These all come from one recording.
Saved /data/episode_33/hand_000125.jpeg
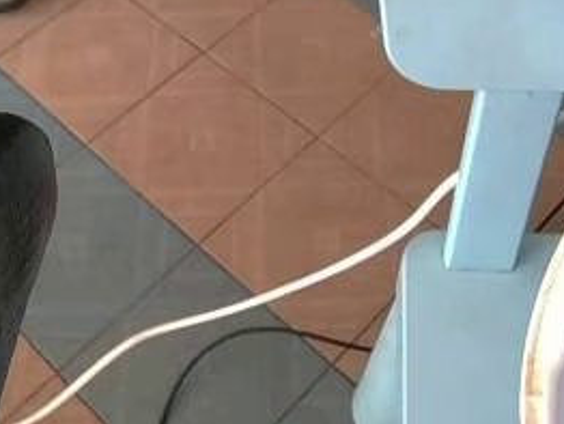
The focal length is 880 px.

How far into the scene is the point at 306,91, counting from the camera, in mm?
1053
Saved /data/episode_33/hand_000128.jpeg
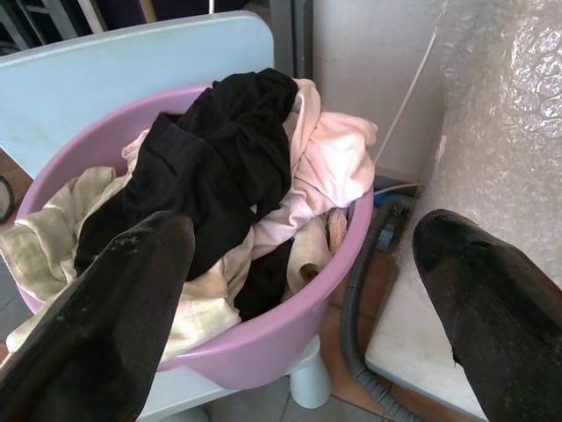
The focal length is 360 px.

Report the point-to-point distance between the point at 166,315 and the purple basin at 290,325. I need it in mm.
180
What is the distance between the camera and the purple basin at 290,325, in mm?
252
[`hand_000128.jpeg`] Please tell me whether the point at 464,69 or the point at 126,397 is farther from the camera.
point at 464,69
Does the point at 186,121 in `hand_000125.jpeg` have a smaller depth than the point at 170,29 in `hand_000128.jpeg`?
No
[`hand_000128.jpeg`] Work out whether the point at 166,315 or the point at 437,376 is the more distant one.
point at 437,376
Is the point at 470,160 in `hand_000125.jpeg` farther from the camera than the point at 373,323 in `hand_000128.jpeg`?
No
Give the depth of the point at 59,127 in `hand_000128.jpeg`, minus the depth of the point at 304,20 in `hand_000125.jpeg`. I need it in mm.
-657
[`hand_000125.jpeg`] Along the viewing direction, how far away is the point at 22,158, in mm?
96
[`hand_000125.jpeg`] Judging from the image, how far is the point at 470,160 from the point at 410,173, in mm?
492
